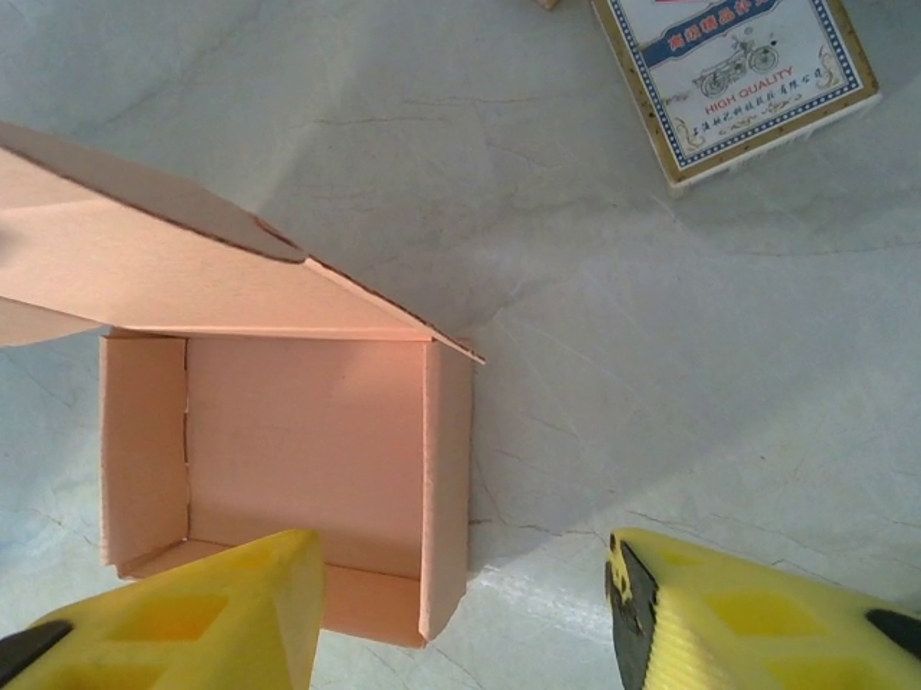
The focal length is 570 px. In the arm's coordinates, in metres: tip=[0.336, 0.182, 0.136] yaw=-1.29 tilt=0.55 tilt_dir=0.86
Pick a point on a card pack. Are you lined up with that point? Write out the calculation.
Card pack: at (734, 79)
Going straight down, the gripper lands at: (567, 437)
Gap right in the picture ≈ 0.055 m
Gap up in the picture ≈ 0.114 m
Picture right, in the arm's axes = (cos(yaw), sin(yaw)) = (cos(-1.29), sin(-1.29)) = (0.277, -0.961)
Picture up, in the arm's axes = (-sin(yaw), cos(yaw)) = (0.961, 0.277)
Move = gap right · picture right + gap up · picture up = 0.055 · (0.277, -0.961) + 0.114 · (0.961, 0.277) = (0.125, -0.021) m
Target = tip + move = (0.336, 0.182) + (0.125, -0.021) = (0.461, 0.161) m
Length of the move = √(0.125² + (-0.021)²) = 0.127 m
Lined up (within 0.02 m)? 0.127 ≥ 0.02, so no
